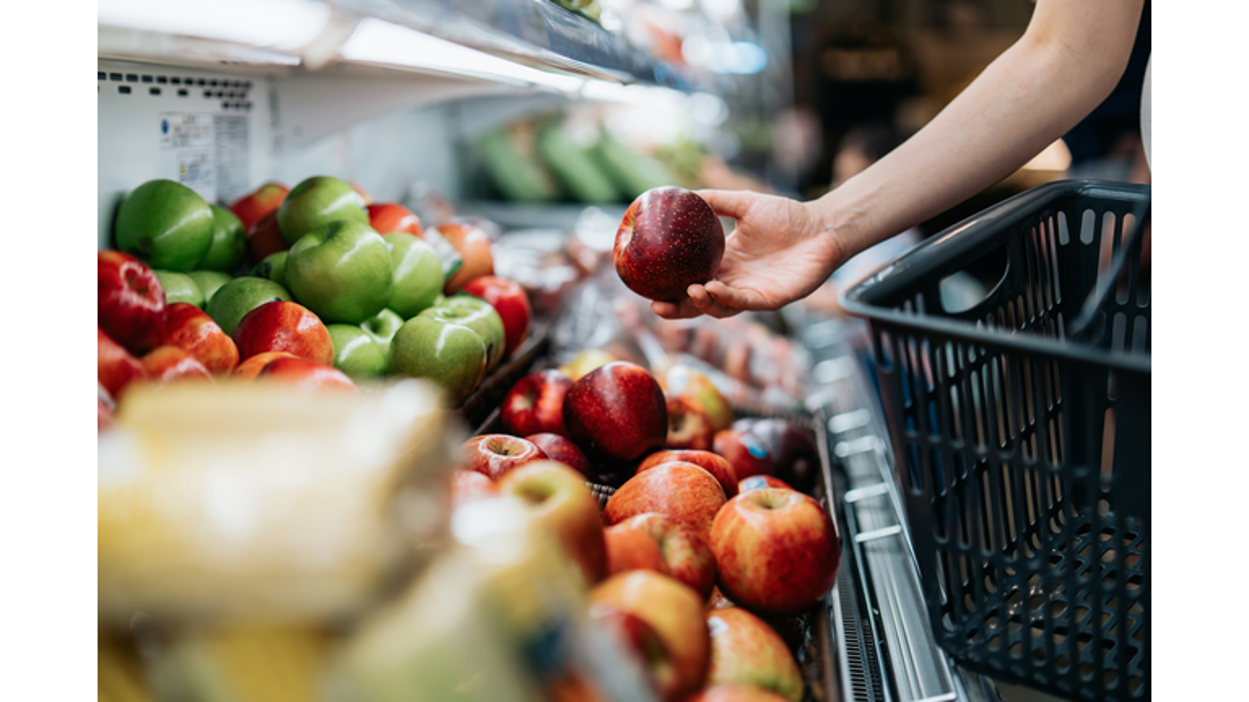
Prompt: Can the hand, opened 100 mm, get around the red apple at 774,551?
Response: yes

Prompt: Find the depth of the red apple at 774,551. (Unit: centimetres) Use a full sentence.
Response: The range from the camera to the red apple at 774,551 is 51.5 cm.

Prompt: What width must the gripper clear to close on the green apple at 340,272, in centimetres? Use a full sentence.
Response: To fit around the green apple at 340,272, the fingers should spread 8.1 cm.

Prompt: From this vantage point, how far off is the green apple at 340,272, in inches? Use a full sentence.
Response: The range from the camera to the green apple at 340,272 is 26.6 in.

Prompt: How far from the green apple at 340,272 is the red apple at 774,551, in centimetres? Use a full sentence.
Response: The Euclidean distance from the red apple at 774,551 to the green apple at 340,272 measures 38.3 cm.

